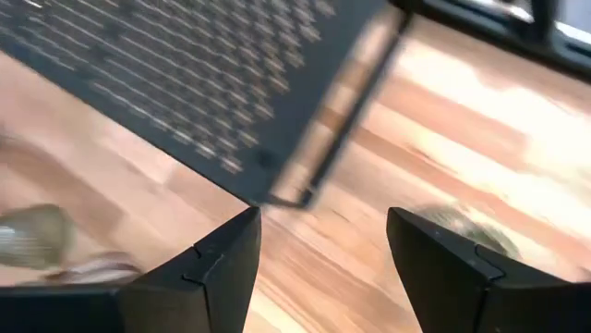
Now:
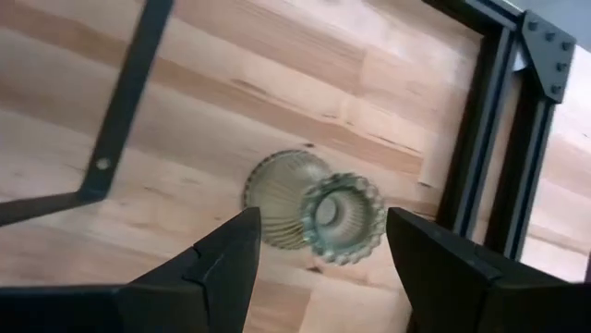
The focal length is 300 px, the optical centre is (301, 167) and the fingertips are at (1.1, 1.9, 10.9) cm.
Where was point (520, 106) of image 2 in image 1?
out of view
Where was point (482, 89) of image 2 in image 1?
out of view
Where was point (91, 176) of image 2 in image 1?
[303, 195]
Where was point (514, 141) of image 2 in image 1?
out of view
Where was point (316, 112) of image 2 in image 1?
[471, 179]
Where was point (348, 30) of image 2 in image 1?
[511, 114]
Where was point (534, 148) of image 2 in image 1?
out of view
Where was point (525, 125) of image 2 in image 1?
out of view
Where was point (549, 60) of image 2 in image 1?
out of view
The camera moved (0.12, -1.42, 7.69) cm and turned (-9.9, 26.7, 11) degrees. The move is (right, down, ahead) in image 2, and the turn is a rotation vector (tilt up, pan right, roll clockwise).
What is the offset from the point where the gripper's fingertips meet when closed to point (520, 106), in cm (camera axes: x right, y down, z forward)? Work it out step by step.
Same point in image 1: out of view, so can't triangulate
Depth ≈ 26.2 cm
Right of the camera ≈ 19.3 cm
Down from the camera ≈ -5.4 cm
From the fingertips = (right, down, depth) - fingertips = (19.3, -5.4, 26.2) - (1.1, 1.9, 10.9) = (18.2, -7.3, 15.3) cm
Would the fingertips close on that exact spot? no
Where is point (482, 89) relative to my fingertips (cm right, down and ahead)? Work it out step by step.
Same point in image 1: out of view, so can't triangulate
Depth ≈ 24.3 cm
Right of the camera ≈ 14.8 cm
Down from the camera ≈ -6.4 cm
From the fingertips = (right, down, depth) - fingertips = (14.8, -6.4, 24.3) - (1.1, 1.9, 10.9) = (13.7, -8.3, 13.4) cm
Would the fingertips close on that exact spot? no
